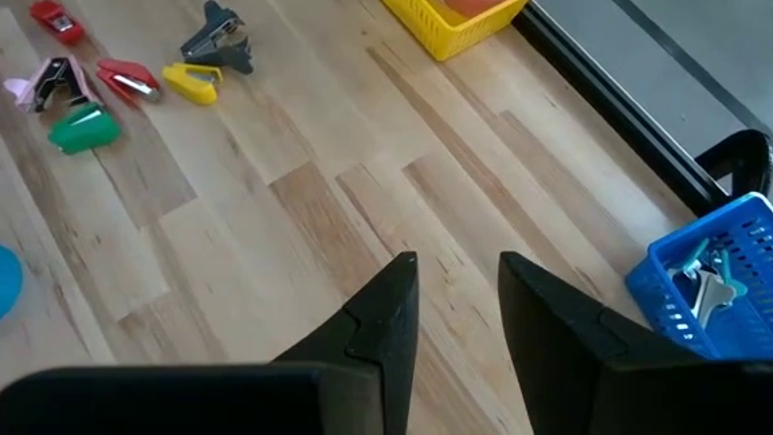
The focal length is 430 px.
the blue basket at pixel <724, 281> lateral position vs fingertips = 0.21 m to the right
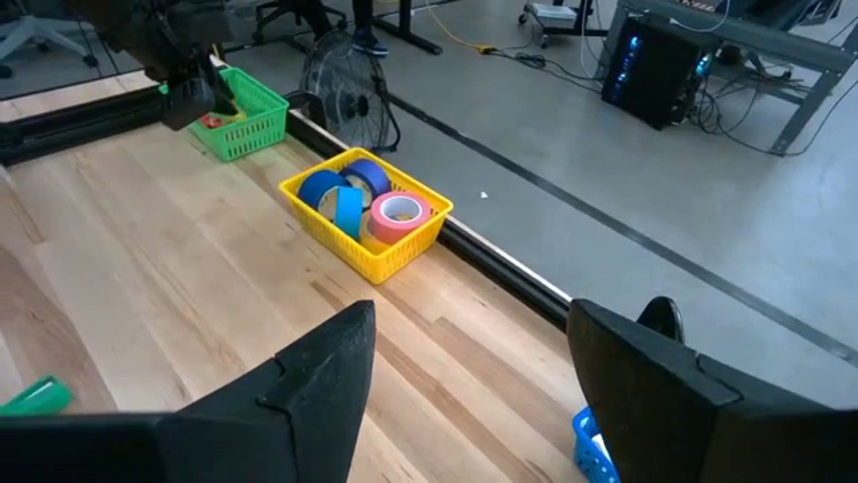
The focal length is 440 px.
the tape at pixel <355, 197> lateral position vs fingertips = 0.09 m to the left
